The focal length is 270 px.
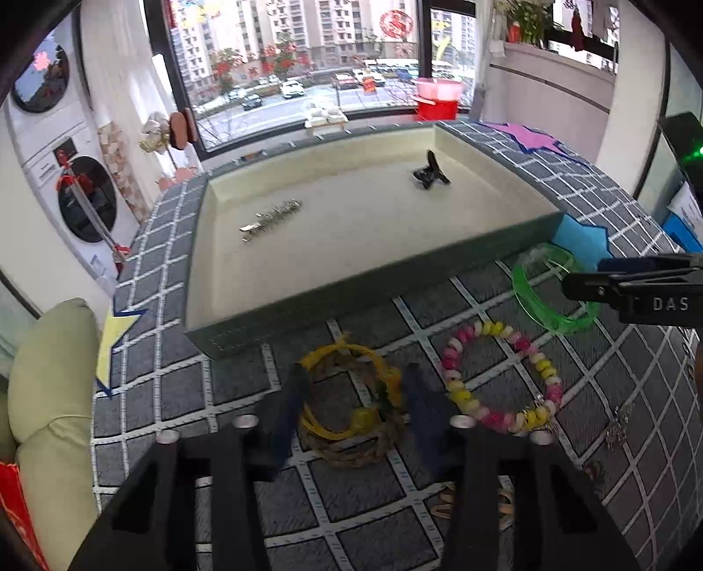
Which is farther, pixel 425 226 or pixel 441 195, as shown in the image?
pixel 441 195

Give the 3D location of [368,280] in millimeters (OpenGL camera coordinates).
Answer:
(7, 10, -143)

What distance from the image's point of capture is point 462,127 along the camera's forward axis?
0.367 meters

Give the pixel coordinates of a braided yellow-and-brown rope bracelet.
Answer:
(352, 409)

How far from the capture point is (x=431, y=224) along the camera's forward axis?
20.4cm

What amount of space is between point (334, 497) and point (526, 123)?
2128 mm

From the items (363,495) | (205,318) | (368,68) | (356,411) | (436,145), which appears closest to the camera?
(363,495)

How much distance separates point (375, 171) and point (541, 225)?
0.577 ft

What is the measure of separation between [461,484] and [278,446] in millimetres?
53

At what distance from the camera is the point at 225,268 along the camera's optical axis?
19.6cm

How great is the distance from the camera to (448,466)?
6.0 centimetres

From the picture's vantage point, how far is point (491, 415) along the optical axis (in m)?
0.106

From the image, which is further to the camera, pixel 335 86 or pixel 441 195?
pixel 335 86

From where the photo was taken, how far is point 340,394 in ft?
0.441

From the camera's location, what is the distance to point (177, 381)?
14.3cm

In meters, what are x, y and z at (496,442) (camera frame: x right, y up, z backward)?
(0.042, -0.042, -0.064)

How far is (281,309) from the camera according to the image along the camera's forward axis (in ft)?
0.444

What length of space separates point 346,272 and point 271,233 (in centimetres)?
8.2
